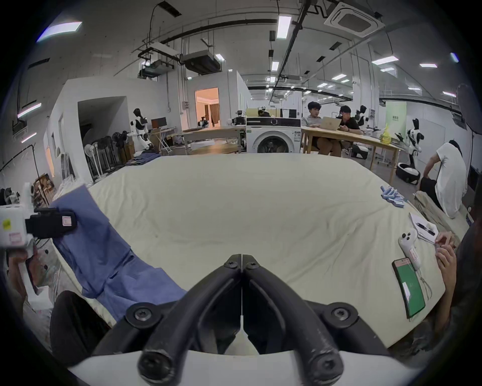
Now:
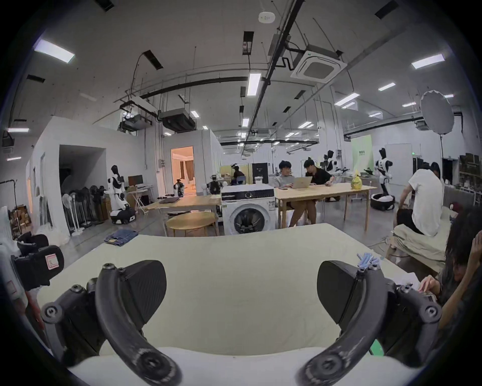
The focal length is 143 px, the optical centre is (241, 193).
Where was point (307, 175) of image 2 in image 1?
[337, 118]
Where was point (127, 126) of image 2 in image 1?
[147, 73]
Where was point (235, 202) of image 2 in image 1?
[260, 127]
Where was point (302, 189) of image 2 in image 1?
[330, 130]
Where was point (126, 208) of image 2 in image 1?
[149, 147]
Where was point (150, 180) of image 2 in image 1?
[174, 122]
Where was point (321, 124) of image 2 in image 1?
[357, 80]
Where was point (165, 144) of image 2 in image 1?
[188, 87]
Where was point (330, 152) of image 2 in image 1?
[363, 107]
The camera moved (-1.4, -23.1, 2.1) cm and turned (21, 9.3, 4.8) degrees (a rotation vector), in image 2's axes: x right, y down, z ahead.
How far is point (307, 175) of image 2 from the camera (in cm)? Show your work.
Match in image 1: (337, 118)
Lens distortion: too large to triangulate
Estimated depth ~ 252.6 cm
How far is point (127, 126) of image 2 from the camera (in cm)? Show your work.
Match in image 1: (147, 73)
Lens distortion: too large to triangulate
Estimated depth ~ 404.2 cm
